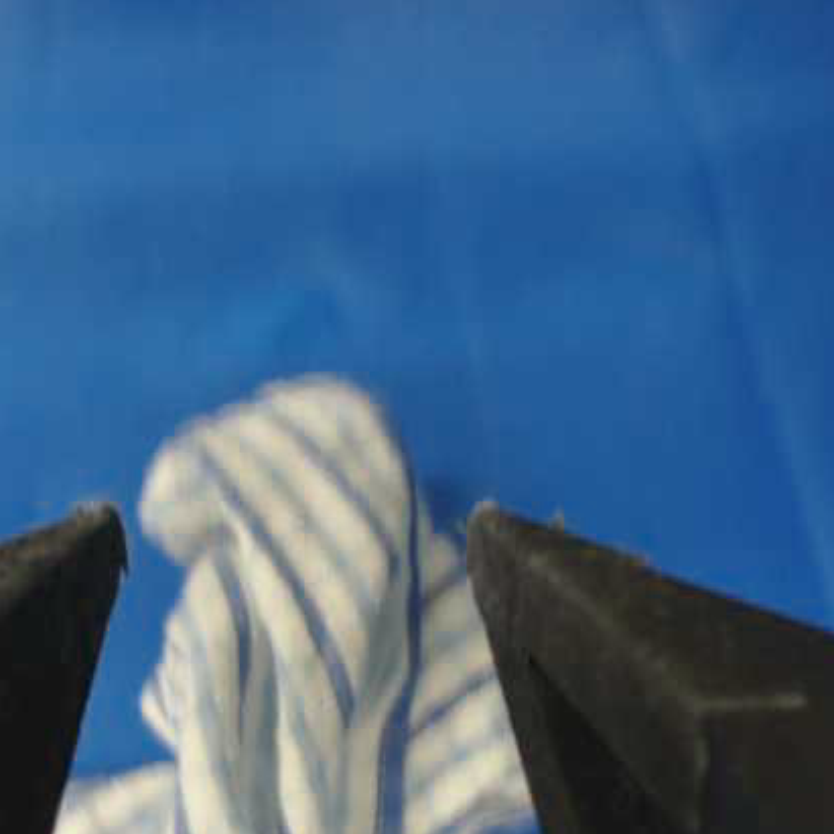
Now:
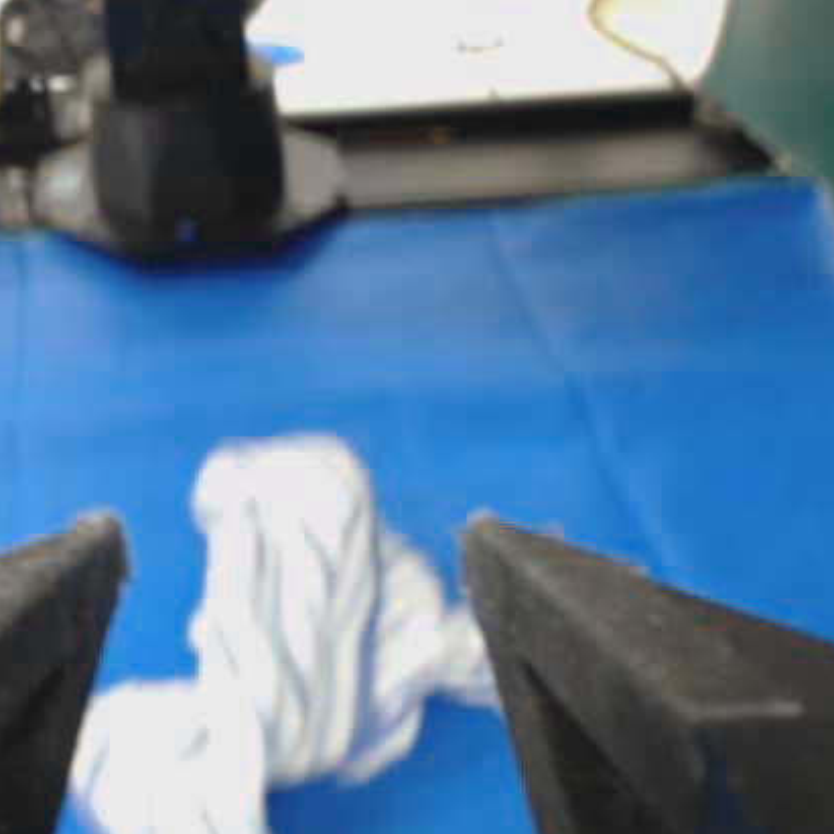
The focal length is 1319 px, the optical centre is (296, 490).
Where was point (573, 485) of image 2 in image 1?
[690, 371]
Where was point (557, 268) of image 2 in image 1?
out of view
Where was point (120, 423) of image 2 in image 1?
[45, 225]
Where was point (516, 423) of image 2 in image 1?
[613, 245]
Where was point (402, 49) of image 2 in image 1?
out of view
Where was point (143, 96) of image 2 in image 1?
out of view
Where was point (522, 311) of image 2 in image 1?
[629, 25]
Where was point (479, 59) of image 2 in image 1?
out of view
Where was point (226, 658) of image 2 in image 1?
out of view
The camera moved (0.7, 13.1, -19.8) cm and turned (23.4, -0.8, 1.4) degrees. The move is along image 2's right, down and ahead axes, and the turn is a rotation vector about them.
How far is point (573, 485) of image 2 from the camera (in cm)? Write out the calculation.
In image 1: (690, 371)
Lens distortion: small
With the camera's turn undone = (690, 371) rotated by (-23.4, 0.8, -1.4) degrees = (733, 915)
Parallax in y = 915 - 485 = 430 px
Pixels from centre = 915 - 490 = 425 px
Depth = (focal length * move down - pixels from centre * move ahead) / parallax = (1319 * 13.1 - 425 * (-19.8)) / 430 = (17278.9 - (-8415)) / 430 = 25693.9 / 430 = 59.8 cm
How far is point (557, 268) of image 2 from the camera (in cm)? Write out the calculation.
In image 1: out of view, so can't triangulate
Depth by eye: about 75.4 cm
